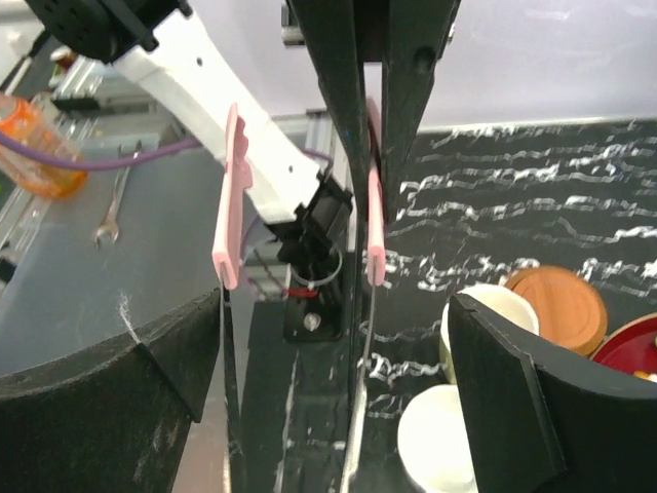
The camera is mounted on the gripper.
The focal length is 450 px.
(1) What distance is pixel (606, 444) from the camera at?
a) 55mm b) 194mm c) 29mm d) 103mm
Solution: a
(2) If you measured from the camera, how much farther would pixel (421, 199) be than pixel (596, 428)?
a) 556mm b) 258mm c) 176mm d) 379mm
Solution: a
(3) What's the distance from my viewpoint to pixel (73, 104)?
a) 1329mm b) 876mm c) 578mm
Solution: b
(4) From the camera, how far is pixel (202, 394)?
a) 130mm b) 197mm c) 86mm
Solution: a
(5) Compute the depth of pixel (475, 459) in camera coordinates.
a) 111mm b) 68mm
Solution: a
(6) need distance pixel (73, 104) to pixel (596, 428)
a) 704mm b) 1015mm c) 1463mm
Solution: b
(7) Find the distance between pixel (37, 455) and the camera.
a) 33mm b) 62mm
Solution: b
